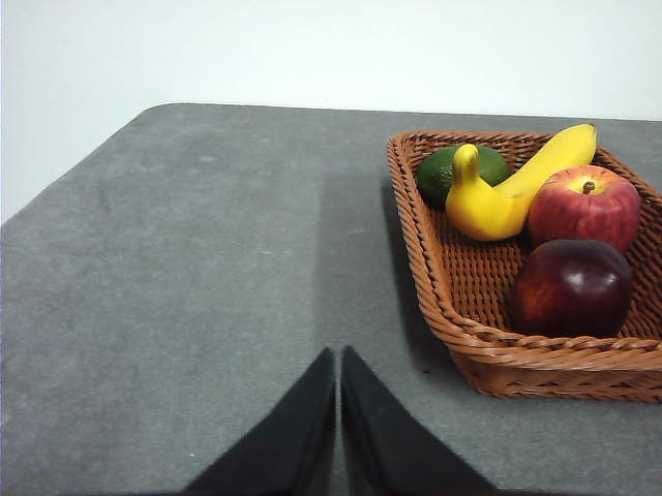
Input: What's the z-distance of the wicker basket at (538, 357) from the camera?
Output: Roughly 207 mm.
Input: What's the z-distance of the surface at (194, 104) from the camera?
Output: Roughly 699 mm.
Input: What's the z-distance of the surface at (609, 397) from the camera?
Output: Roughly 251 mm.
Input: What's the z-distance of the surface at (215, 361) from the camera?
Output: Roughly 275 mm.
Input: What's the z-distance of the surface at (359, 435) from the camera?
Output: Roughly 90 mm.
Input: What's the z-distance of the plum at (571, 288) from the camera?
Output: Roughly 251 mm.
